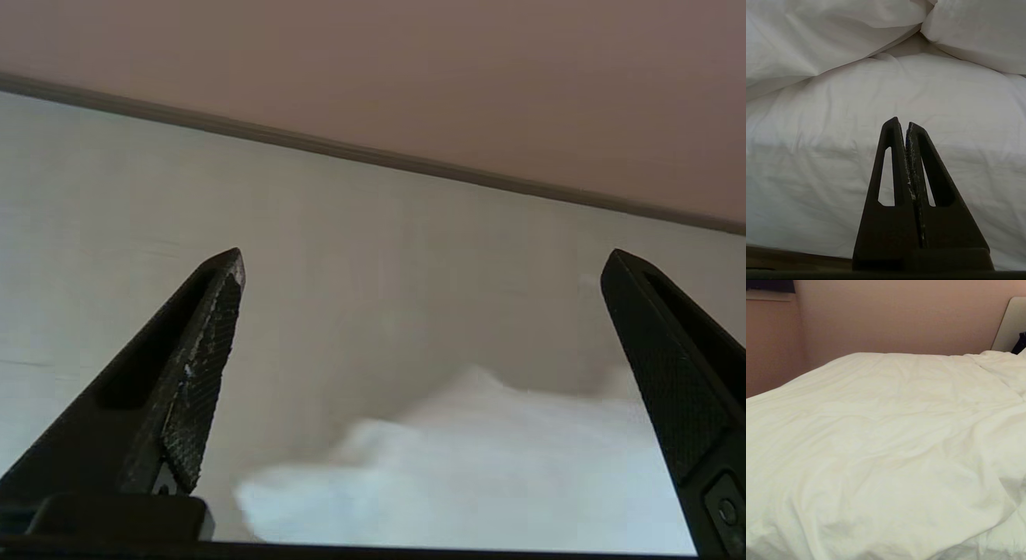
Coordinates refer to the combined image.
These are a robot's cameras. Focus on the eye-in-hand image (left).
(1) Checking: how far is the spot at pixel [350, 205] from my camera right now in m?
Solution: 1.038
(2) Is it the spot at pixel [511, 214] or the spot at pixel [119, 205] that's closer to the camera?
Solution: spot at pixel [119, 205]
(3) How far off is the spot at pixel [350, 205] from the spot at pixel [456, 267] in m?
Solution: 0.249
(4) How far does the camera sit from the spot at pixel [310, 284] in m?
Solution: 0.944
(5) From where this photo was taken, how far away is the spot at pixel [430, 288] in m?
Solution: 0.990
